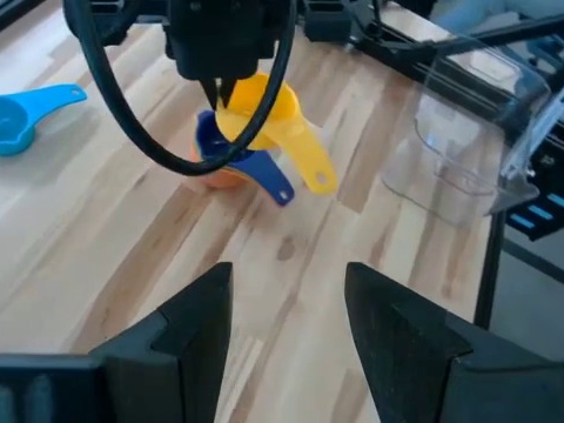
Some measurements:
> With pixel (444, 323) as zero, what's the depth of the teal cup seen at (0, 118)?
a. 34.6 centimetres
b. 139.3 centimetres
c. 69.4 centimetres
a.
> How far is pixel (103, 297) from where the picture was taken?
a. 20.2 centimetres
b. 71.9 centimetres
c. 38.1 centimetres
c.
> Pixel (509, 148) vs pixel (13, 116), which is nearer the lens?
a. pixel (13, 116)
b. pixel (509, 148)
a.
